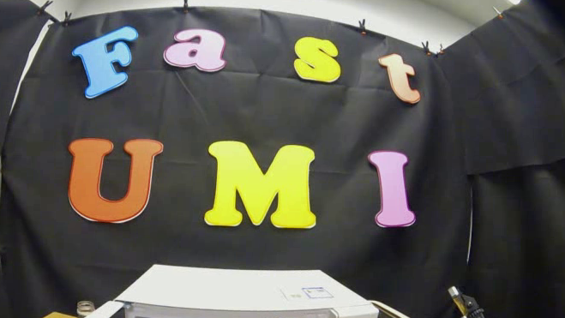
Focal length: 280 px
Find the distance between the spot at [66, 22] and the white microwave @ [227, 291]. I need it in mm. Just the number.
1280
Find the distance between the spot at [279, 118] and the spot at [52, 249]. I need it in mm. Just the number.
844
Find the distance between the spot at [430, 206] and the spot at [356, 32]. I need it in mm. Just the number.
860
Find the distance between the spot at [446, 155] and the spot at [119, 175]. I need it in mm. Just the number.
1157
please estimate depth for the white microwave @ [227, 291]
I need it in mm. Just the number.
380
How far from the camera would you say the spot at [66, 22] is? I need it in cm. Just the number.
75.8
